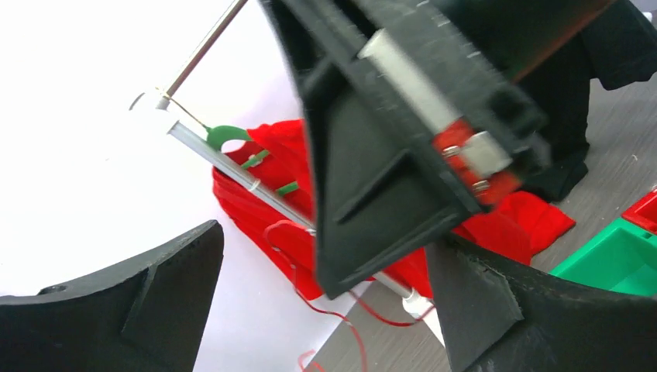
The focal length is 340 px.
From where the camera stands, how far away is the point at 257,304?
0.694 metres

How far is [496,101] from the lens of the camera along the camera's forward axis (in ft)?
0.221

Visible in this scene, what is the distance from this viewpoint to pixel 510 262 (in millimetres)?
97

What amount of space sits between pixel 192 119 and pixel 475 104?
16.57 inches

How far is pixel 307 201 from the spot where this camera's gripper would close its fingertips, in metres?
0.329

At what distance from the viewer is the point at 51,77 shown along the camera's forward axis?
20.81 inches

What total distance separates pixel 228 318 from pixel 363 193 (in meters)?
0.662

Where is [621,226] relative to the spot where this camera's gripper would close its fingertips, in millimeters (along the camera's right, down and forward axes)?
(322, 24, 211)

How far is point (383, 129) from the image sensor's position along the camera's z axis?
0.103m

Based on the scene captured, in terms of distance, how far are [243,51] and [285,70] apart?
0.082 meters

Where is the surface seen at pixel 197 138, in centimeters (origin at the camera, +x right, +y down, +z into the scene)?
(-16.9, -6.5, 43.3)

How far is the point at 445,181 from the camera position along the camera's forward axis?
0.270 feet

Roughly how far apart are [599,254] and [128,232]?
70.3cm

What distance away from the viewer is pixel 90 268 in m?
0.592

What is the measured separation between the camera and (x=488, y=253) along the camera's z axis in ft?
0.336

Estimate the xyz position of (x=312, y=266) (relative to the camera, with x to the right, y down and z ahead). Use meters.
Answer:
(-0.031, 0.154, 0.655)

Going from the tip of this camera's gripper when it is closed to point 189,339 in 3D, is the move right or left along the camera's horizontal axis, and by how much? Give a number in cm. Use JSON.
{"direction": "left", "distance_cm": 4.4}

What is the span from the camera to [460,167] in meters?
0.075

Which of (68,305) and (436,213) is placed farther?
(436,213)

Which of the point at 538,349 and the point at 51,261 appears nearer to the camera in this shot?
the point at 538,349

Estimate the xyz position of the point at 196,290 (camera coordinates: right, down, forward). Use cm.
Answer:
(-4.7, 3.6, 11.8)

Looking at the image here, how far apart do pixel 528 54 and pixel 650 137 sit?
22.67 inches

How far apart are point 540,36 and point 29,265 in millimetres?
758

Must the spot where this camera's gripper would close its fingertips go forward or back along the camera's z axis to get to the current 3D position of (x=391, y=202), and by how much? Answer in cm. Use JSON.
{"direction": "back", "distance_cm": 4.0}

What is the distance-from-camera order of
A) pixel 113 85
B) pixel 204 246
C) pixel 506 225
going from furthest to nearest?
pixel 113 85, pixel 506 225, pixel 204 246

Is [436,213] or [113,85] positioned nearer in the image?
[436,213]

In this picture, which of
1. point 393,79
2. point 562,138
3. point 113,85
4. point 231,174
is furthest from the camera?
point 113,85
